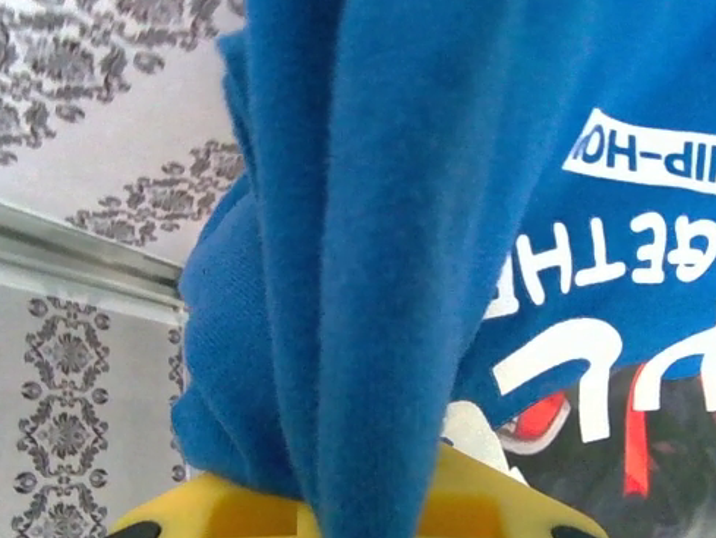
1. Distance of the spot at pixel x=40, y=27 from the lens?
255 millimetres.
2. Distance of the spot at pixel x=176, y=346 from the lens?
523 millimetres.
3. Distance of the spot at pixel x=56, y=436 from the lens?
400 millimetres.
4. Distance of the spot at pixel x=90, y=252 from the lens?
435 millimetres.
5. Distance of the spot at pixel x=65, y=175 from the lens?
361 millimetres.
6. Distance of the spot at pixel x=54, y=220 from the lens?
410 millimetres.
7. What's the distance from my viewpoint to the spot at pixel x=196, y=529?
64 millimetres.
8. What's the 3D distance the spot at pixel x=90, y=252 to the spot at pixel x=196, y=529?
418 millimetres.
